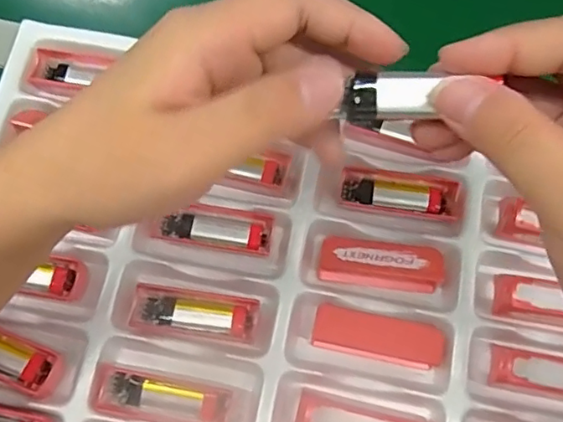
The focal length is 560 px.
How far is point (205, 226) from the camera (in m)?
0.372
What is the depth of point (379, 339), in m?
0.364
